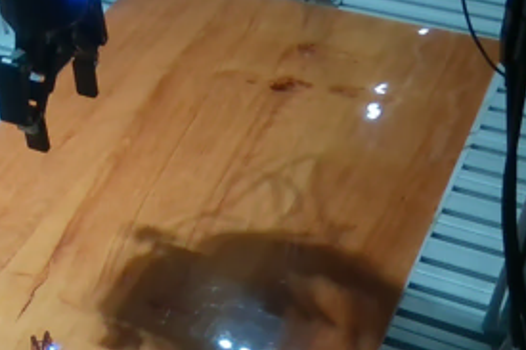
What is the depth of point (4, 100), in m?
0.76
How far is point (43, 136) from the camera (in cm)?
79.4
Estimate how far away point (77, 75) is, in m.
0.85
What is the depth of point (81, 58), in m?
0.83
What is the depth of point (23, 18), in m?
0.72
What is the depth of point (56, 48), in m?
0.76
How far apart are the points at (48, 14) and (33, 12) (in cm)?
1.2
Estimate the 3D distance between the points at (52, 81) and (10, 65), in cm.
5.2
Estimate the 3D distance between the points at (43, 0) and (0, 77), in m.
0.07
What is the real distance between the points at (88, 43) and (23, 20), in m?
0.09
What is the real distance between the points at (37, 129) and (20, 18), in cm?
10.2
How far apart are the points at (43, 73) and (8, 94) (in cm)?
4.4
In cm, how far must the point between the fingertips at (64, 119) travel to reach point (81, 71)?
5.0
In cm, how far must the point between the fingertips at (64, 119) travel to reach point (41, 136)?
5.2
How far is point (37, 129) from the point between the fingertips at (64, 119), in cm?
5.7
